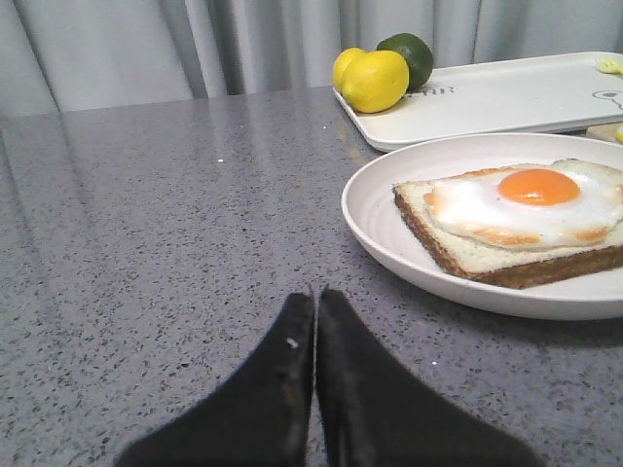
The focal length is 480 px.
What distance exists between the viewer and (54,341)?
234 mm

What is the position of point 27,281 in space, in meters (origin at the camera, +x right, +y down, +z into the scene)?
(-0.169, 0.041, 0.286)

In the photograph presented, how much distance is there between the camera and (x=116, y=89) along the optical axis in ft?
2.223

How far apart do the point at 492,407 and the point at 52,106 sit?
0.705 meters

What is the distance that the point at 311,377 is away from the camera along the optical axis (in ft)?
0.321

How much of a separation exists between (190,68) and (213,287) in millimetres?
510

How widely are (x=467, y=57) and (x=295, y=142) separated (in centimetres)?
36.8

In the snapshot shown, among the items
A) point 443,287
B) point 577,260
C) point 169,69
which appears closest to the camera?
point 443,287

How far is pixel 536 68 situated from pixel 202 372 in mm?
611

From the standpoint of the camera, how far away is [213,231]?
0.319m

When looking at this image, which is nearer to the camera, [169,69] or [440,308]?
[440,308]

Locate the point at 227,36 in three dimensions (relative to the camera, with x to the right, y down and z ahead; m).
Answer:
(-0.122, -0.251, 0.687)

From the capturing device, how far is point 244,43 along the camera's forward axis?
676mm

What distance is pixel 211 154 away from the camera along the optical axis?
0.466 meters

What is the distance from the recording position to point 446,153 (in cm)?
35.3

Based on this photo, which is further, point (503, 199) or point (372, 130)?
point (372, 130)

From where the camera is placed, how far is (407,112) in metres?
0.523

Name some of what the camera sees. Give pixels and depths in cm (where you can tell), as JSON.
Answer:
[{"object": "sandwich", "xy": [517, 219], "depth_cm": 24.5}, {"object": "round plate", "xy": [389, 243]}]
